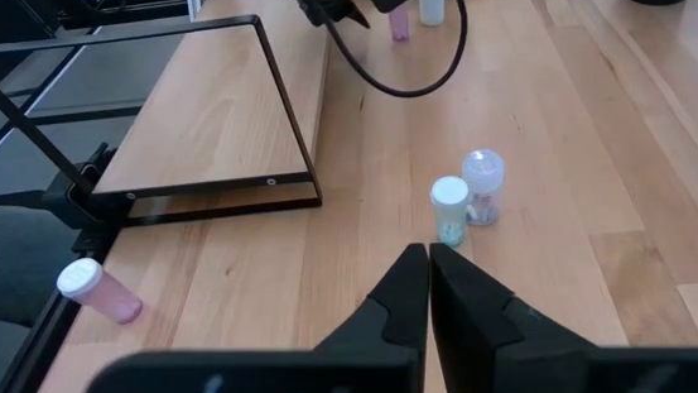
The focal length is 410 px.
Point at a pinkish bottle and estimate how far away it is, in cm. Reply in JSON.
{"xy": [400, 20], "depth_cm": 54.5}
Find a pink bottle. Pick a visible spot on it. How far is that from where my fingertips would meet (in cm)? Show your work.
Where the fingertips would meet: at (436, 258), depth ≈ 10.9 cm
Pink bottle: at (88, 284), depth ≈ 28.4 cm
Ahead = object depth - fingertip depth = 28.4 - 10.9 = 17.5 cm
Right of the fingertips ≈ -22.7 cm
Down from the fingertips ≈ 4.9 cm
Straight-line distance = √(ahead² + right² + down²) = √(17.5² + (-22.7)² + 4.9²) = 29.1 cm
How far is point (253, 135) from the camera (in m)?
0.390
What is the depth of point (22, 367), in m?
0.306
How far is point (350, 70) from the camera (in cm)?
52.5
